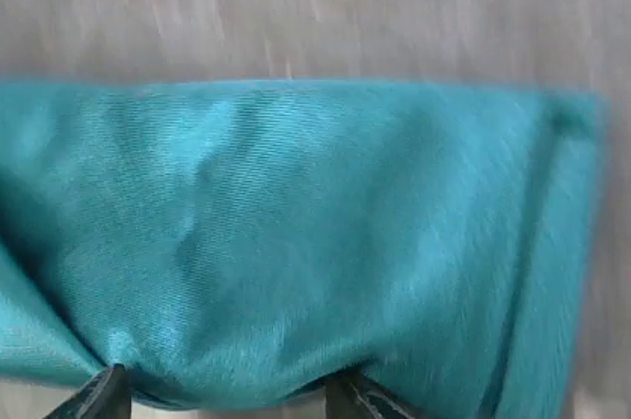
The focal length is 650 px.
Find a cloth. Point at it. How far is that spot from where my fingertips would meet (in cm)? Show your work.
Where the fingertips would meet: pixel (226, 380), depth ≈ 15.0 cm
Cloth: pixel (243, 237), depth ≈ 15.4 cm
Forward = object depth − fingertip depth = 15.4 − 15.0 = 0.4 cm
Right of the fingertips ≈ 0.4 cm
Down from the fingertips ≈ -3.3 cm
Straight-line distance = √(forward² + right² + down²) = √(0.4² + 0.4² + (-3.3)²) = 3.3 cm
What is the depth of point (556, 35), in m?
0.14
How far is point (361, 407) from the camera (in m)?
0.12
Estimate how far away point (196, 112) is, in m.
0.16
